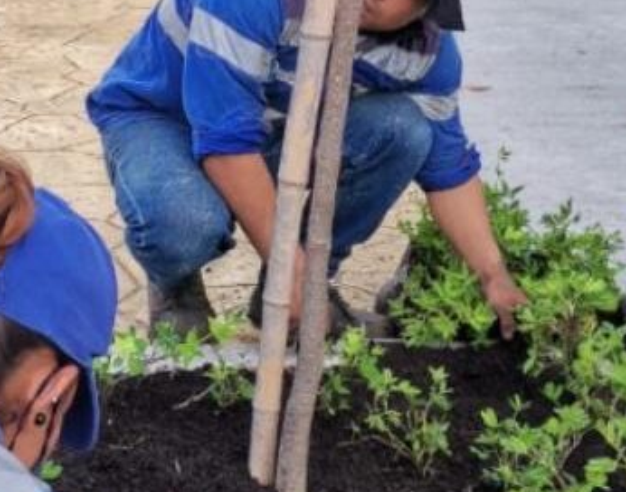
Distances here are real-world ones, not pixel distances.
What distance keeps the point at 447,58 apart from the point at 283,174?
43.7 inches

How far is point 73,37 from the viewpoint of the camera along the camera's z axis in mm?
6697

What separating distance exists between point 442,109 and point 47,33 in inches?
152

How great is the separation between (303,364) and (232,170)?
2.20ft

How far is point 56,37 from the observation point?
6.69 m

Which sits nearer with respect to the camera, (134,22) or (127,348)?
(127,348)

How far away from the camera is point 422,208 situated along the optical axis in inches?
146

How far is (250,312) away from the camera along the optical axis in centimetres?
354

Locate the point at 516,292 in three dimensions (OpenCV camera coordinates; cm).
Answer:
(42, 10, 315)

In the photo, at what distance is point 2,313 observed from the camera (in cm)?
146

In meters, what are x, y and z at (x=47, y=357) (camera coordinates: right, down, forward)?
(-0.27, 0.11, 1.52)

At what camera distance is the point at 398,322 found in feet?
11.0

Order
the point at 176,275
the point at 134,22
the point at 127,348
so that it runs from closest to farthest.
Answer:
the point at 127,348 → the point at 176,275 → the point at 134,22

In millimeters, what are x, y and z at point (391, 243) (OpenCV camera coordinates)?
(226, -8, 4374)

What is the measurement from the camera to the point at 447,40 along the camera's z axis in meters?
3.25

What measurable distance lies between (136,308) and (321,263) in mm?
1451

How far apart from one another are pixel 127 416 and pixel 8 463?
1487mm

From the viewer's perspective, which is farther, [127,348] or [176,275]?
[176,275]

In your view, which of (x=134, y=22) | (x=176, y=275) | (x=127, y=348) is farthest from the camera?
(x=134, y=22)

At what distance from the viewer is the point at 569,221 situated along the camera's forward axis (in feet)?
11.6

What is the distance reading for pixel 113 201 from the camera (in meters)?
4.49

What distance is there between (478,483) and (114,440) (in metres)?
0.66
